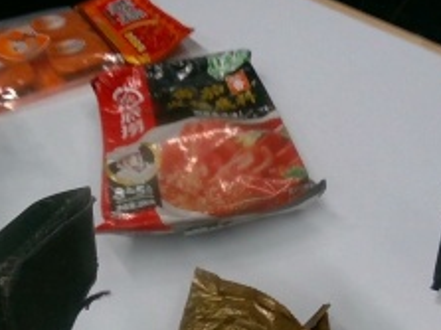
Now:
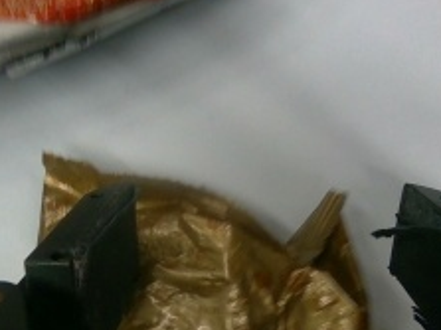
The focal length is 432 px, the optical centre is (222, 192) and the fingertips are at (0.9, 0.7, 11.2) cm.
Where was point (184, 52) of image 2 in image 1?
[265, 240]
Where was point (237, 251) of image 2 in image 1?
[277, 322]
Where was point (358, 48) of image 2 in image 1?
[353, 251]
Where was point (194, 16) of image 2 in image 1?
[272, 225]
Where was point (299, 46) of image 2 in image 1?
[323, 246]
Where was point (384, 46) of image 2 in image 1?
[367, 252]
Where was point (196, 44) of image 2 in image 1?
[271, 238]
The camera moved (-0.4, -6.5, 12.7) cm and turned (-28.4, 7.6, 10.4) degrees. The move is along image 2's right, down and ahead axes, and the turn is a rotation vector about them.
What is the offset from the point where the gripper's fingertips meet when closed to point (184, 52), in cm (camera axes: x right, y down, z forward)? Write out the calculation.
In image 1: (265, 240)
Lens distortion: small
Corrected for the turn = (265, 240) rotated by (28.4, -7.6, -10.4) degrees = (195, 14)
Parallax in y = 14 − 52 = -38 px
Pixels from centre = 14 − 192 = -178 px
Depth = (focal length × move down − pixels from centre × move ahead) / parallax = (432 × (-6.5) − (-178) × 12.7) / (-38) = (-2808 − (-2260.6)) / (-38) = -547.4 / (-38) = 14.4 cm
Right of the camera = (x − centre x) × depth / focal length = (184 − 222) × 14.4 / 432 = -1.3 cm
Down from the camera = (y − centre y) × depth / focal length = (52 − 192) × 14.4 / 432 = -4.7 cm
From the fingertips = (right, down, depth) − fingertips = (-1.3, -4.7, 14.4) − (0.9, 0.7, 11.2) = (-2.2, -5.4, 3.2) cm
Between the fingers? no
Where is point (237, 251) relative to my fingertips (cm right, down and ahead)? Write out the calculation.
In image 1: (277, 322)
Lens distortion: small
Corrected for the turn = (277, 322) rotated by (28.4, -7.6, -10.4) degrees = (220, 97)
Parallax in y = 97 − 251 = -154 px
Pixels from centre = 97 − 192 = -95 px
Depth = (focal length × move down − pixels from centre × move ahead) / parallax = (432 × (-6.5) − (-95) × 12.7) / (-154) = (-2808 − (-1206.5)) / (-154) = -1601.5 / (-154) = 10.4 cm
Right of the camera = (x − centre x) × depth / focal length = (237 − 222) × 10.4 / 432 = 0.4 cm
Down from the camera = (y − centre y) × depth / focal length = (251 − 192) × 10.4 / 432 = 1.4 cm
From the fingertips = (right, down, depth) − fingertips = (0.4, 1.4, 10.4) − (0.9, 0.7, 11.2) = (-0.5, 0.7, -0.8) cm
Between the fingers? yes
